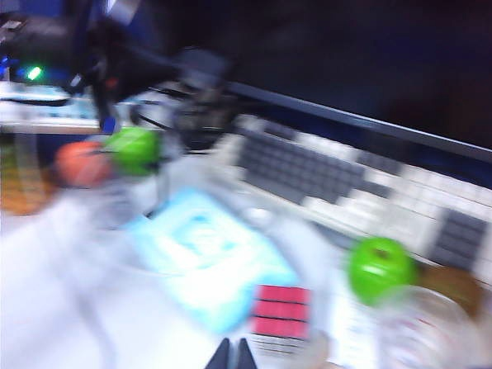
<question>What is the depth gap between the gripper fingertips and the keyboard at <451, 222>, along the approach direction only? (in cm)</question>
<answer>Looking down the gripper's axis, the fingertips are behind the keyboard at <451, 222> by 32.6 cm.</answer>
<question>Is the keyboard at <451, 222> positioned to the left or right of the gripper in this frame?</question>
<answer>To grasp the keyboard at <451, 222>, the jaws have to slide right.</answer>
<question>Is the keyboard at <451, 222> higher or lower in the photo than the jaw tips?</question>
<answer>In the photo, the keyboard at <451, 222> appears higher than the jaw tips.</answer>
